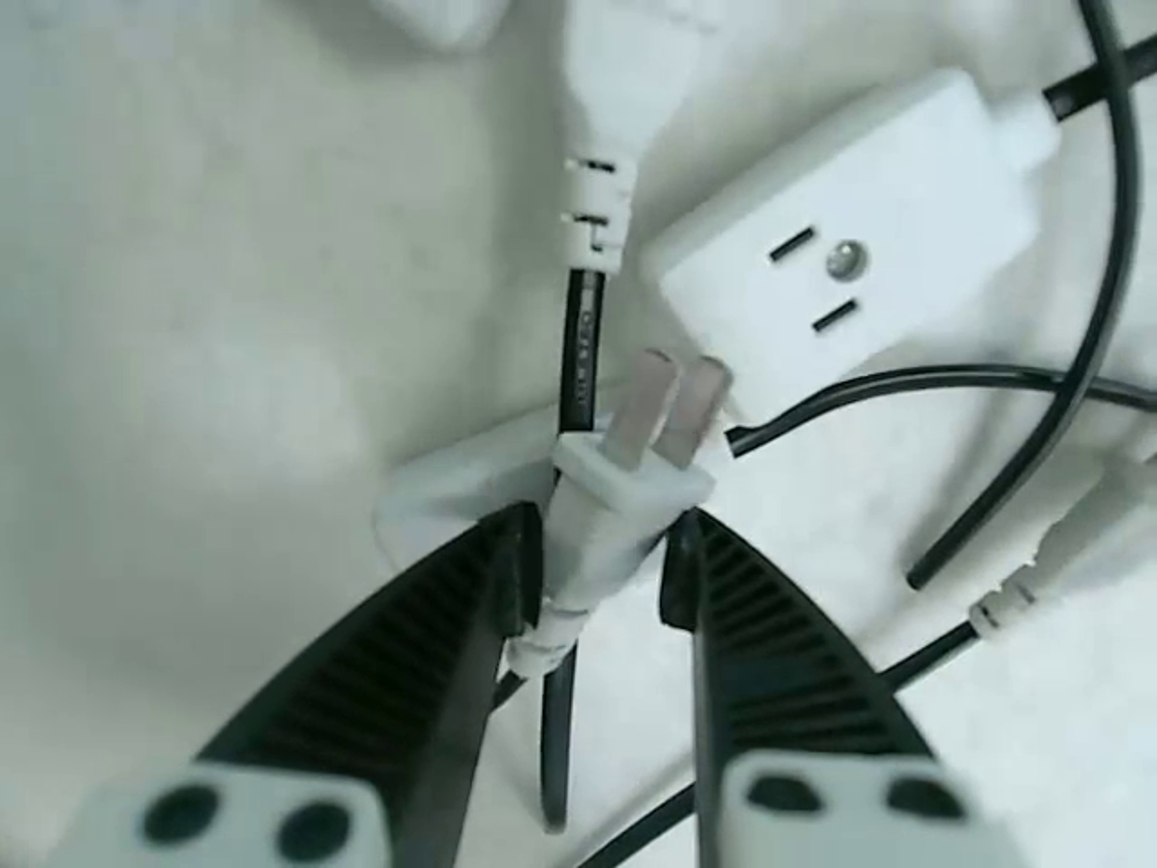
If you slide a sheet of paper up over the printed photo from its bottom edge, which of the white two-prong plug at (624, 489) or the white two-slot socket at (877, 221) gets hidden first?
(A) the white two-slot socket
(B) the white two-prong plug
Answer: (B) the white two-prong plug
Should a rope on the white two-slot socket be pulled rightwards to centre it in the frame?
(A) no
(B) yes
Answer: (A) no
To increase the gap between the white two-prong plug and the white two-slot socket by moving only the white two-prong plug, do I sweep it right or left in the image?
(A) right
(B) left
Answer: (B) left
